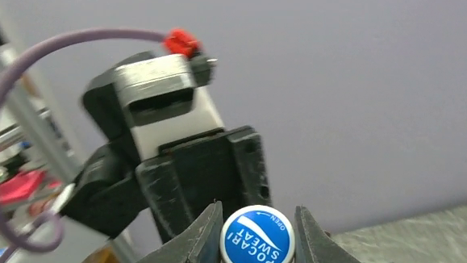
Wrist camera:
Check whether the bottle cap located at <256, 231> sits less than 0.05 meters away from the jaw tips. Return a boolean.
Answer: true
